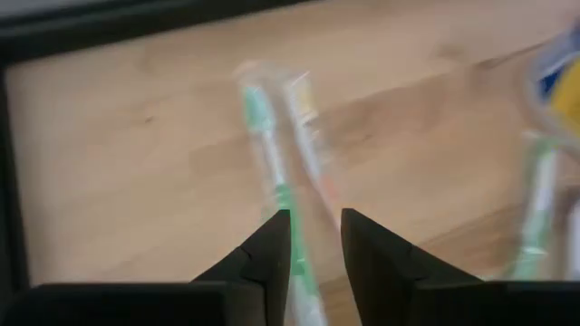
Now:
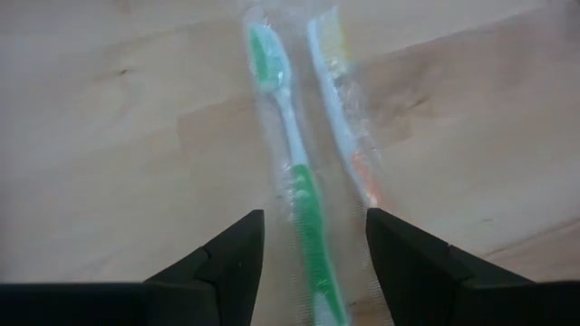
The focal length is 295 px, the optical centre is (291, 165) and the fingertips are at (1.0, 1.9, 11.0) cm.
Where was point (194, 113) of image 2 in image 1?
[203, 149]
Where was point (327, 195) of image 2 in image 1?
[301, 205]
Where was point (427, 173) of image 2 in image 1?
[374, 188]
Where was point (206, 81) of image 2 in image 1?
[211, 126]
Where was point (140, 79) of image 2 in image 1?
[161, 125]
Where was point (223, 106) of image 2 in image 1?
[224, 143]
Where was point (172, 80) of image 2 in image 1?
[186, 125]
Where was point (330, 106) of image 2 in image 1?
[302, 142]
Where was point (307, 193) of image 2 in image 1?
[287, 204]
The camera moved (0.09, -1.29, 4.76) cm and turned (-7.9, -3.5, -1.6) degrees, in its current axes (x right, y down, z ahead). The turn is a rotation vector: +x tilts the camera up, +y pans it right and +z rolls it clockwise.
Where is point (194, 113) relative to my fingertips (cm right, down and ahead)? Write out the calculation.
In image 1: (203, 149)
Lens distortion: small
Without the rotation = (203, 149) rotated by (7.9, 3.5, 1.6) degrees = (222, 106)
Shift in x = 222 - 194 = 28 px
Pixels from centre = 222 - 291 = -69 px
Depth = (focal length · move right - pixels from centre · move ahead) / shift = (295 · 0.09 - (-69) · 4.76) / 28 = (26.55 - (-328.44)) / 28 = 354.99 / 28 = 12.7 cm
Right of the camera = (x - centre x) · depth / focal length = (194 - 291) · 12.7 / 295 = -4.2 cm
Down from the camera = (y - centre y) · depth / focal length = (113 - 165) · 12.7 / 295 = -2.2 cm
Offset = (right, down, depth) - fingertips = (-4.2, -2.2, 12.7) - (1.0, 1.9, 11.0) = (-5.2, -4.1, 1.7) cm
Would the fingertips close on that exact spot? no
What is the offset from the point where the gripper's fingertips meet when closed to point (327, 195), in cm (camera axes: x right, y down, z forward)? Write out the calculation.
In image 1: (301, 205)
Lens distortion: small
Without the rotation = (301, 205) rotated by (7.9, 3.5, 1.6) degrees = (318, 165)
Shift in y = 165 - 195 = -30 px
Pixels from centre = 165 - 165 = 0 px
Depth = (focal length · move down - pixels from centre · move ahead) / shift = (295 · (-1.29) - 0 · 4.76) / (-30) = (-380.55 - 0) / (-30) = -380.55 / (-30) = 12.7 cm
Right of the camera = (x - centre x) · depth / focal length = (327 - 291) · 12.7 / 295 = 1.5 cm
Down from the camera = (y - centre y) · depth / focal length = (195 - 165) · 12.7 / 295 = 1.3 cm
Offset = (right, down, depth) - fingertips = (1.5, 1.3, 12.7) - (1.0, 1.9, 11.0) = (0.5, -0.6, 1.7) cm
Would the fingertips close on that exact spot? no
